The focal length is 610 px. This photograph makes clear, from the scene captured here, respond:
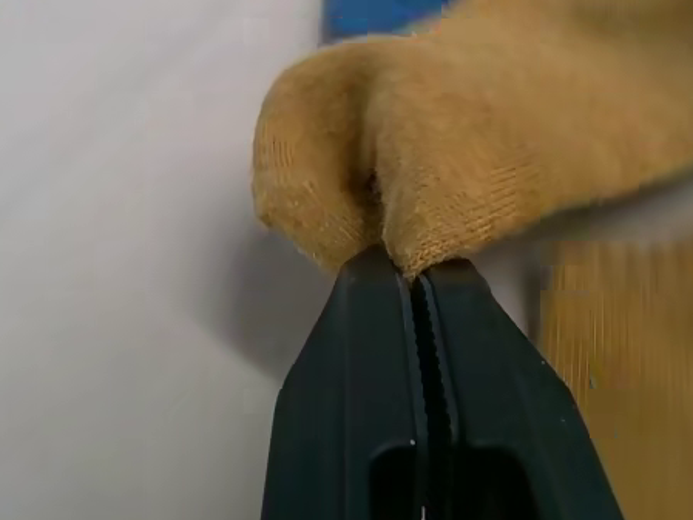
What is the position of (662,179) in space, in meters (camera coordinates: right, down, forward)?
(0.078, -0.020, 0.148)

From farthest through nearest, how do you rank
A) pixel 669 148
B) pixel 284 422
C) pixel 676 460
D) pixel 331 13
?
pixel 331 13 > pixel 669 148 > pixel 676 460 > pixel 284 422

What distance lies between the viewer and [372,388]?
65 millimetres

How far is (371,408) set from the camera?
6.3 centimetres

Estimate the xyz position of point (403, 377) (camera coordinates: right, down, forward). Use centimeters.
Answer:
(0.6, 1.3, 6.6)

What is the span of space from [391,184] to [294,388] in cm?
3.8

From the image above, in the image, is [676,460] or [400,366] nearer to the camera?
[400,366]

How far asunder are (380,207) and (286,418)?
0.048m

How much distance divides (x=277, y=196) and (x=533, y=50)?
8.1 centimetres

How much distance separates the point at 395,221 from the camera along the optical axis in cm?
8.6

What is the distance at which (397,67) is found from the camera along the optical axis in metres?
0.104

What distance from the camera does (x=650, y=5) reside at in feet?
0.540

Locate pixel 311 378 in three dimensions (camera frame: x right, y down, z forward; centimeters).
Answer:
(-0.4, 1.3, 6.8)

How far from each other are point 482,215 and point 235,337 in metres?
0.081

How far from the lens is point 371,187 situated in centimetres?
10.6

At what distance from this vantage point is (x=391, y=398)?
64 mm

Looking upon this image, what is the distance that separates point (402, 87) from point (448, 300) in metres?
0.043

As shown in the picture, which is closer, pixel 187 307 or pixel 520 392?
pixel 520 392

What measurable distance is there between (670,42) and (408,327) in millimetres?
138

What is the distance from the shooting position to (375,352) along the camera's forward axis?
68 mm

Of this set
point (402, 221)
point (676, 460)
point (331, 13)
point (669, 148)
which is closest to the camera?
point (402, 221)

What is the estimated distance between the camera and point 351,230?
0.337ft
